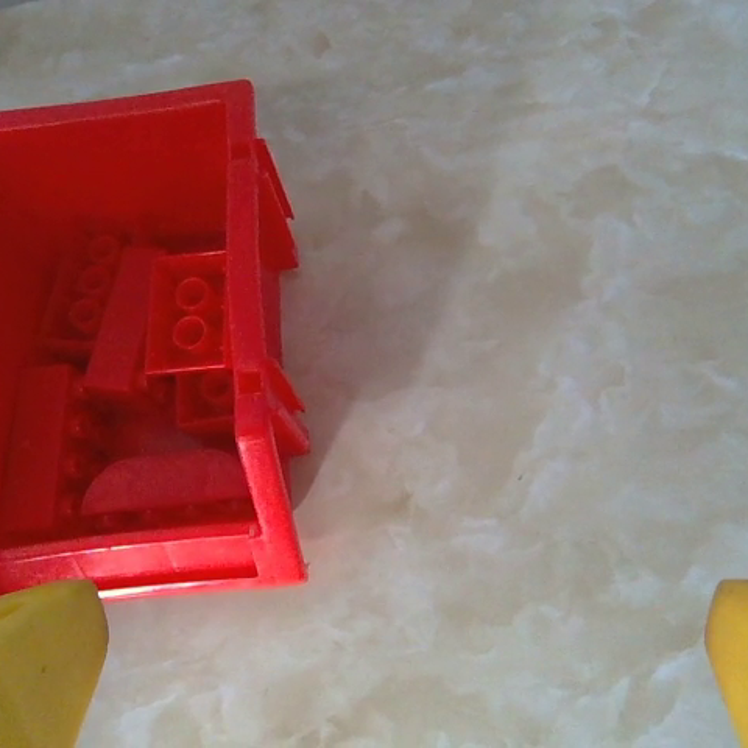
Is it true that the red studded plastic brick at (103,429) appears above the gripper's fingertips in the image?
Yes.
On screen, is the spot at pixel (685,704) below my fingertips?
Yes.
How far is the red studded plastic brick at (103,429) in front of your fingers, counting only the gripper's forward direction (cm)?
14.6cm.
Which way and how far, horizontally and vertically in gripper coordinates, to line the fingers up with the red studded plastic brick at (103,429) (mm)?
Left by 122mm and down by 53mm.
